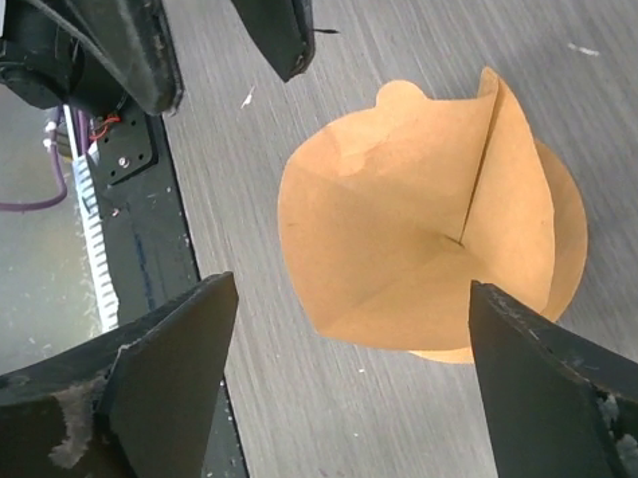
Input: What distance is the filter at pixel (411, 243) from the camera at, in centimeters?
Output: 24.2 cm
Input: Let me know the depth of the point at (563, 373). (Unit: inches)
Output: 3.2 in
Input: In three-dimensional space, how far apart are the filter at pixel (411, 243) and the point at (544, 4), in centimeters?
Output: 26.0 cm
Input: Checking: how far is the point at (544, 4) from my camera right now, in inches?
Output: 14.9 in
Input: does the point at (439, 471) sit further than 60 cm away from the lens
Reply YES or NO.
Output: NO
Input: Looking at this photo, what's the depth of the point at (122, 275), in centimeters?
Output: 54.4 cm
